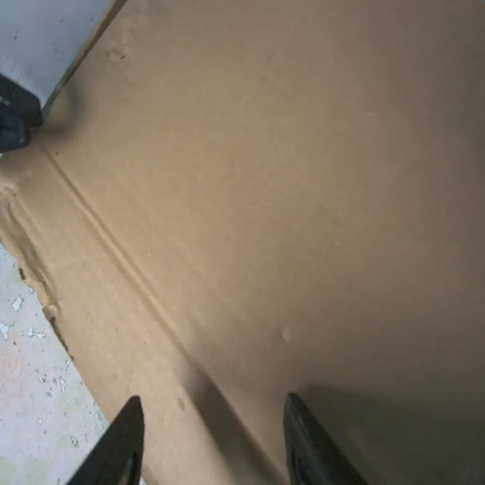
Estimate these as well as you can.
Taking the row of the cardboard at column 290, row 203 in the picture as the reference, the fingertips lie below it.
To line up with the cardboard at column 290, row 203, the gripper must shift right.
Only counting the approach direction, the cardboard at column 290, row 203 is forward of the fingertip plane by 4.4 centimeters.
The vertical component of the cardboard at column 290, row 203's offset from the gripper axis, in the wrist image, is 5.5 centimeters up.
